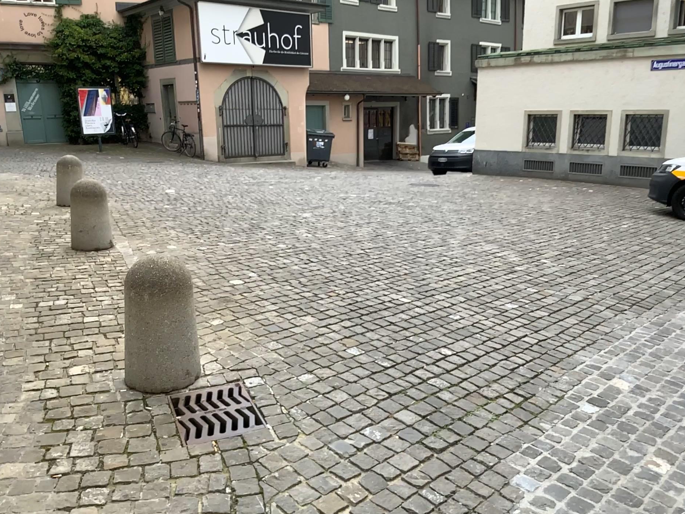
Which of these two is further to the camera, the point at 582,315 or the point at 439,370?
the point at 582,315

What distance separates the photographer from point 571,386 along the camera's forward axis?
3489 mm

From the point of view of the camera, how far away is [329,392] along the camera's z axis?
3172 millimetres

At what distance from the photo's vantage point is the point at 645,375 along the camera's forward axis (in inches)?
148

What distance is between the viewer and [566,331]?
4.39m

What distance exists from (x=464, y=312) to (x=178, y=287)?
95.9 inches

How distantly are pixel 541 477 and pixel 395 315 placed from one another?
6.58 ft

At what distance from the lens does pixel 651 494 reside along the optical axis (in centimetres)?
254

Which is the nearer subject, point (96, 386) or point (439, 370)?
point (96, 386)

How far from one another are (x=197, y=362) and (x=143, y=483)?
1000 mm

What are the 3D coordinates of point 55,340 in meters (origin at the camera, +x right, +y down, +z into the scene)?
(-1.82, 0.53, 3.72)

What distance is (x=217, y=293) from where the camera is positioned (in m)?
4.63

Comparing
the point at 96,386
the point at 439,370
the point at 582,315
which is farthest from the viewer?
the point at 582,315

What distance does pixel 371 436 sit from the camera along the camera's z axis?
276 cm

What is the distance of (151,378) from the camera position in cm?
301

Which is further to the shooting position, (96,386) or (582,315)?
(582,315)

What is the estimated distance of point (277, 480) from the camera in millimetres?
2385

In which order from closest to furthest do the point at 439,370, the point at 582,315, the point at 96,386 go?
the point at 96,386, the point at 439,370, the point at 582,315

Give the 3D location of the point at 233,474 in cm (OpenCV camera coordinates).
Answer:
(-44, 89, 240)

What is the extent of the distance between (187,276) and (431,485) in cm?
154

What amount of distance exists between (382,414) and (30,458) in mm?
1598

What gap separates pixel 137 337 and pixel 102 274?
225 cm

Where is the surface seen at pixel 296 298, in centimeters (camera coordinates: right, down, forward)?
(-36, 33, 464)
